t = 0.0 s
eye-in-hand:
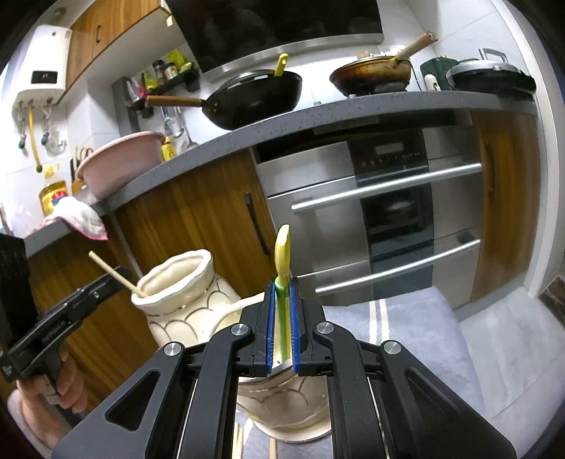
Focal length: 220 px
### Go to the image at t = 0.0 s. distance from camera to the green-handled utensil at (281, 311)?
Around 114 millimetres.

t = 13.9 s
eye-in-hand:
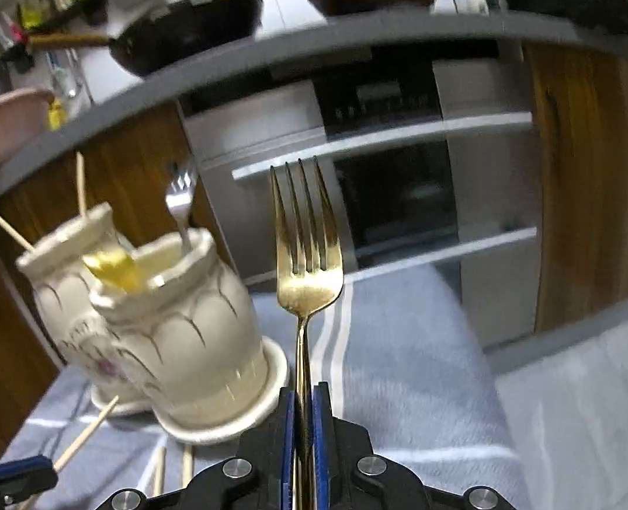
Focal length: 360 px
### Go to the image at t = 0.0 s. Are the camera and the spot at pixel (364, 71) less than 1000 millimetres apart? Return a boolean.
True

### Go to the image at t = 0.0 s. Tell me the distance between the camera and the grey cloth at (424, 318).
Around 208 millimetres.

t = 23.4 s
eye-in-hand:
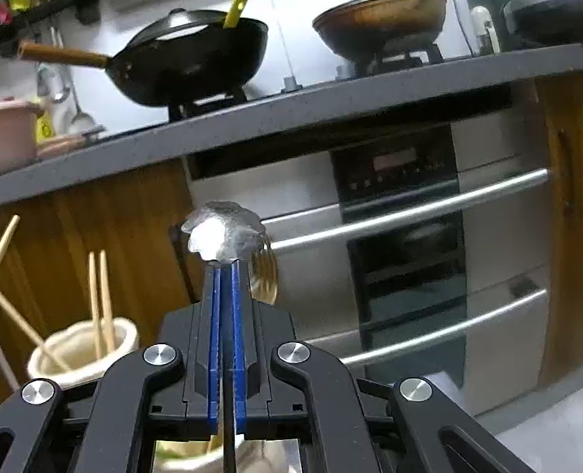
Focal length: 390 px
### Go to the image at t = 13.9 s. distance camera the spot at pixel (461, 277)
Around 648 millimetres.

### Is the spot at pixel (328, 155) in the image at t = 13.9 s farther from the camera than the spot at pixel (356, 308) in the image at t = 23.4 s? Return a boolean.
False

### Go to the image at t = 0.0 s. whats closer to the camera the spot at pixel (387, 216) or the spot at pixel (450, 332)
The spot at pixel (450, 332).

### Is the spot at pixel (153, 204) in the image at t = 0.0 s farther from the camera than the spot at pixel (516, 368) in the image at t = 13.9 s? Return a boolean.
False

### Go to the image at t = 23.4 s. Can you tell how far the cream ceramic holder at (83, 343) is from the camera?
Around 262 millimetres.

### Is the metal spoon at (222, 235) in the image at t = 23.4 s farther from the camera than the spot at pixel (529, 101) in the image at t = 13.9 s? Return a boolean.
False

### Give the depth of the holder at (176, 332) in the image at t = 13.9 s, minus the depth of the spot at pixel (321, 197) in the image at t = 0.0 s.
-296 millimetres.

